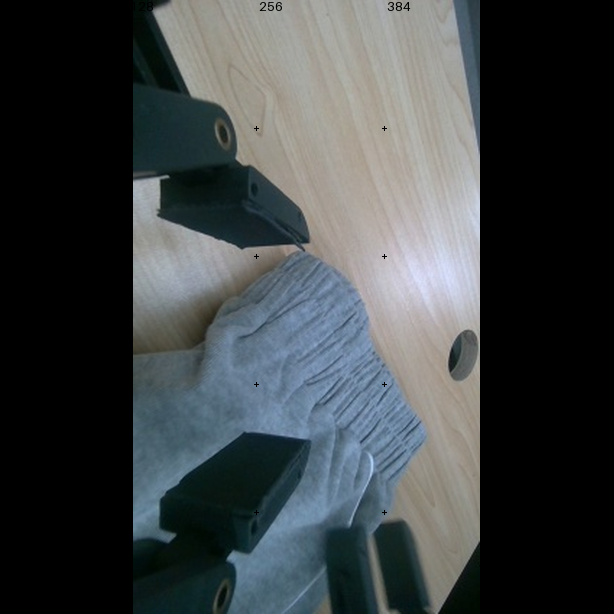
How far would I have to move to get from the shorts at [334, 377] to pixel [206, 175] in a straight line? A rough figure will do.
13 centimetres

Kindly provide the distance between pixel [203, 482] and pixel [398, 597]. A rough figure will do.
16 centimetres

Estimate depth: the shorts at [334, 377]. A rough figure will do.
17 centimetres

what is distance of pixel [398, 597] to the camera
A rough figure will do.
17 centimetres

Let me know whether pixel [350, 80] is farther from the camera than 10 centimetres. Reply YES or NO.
YES

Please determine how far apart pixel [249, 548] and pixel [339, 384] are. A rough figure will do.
11 centimetres

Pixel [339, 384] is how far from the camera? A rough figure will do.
17 centimetres

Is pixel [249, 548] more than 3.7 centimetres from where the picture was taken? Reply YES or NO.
YES

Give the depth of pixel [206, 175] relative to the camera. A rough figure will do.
7 centimetres

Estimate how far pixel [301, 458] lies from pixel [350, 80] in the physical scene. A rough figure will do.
20 centimetres

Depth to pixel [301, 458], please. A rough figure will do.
9 centimetres

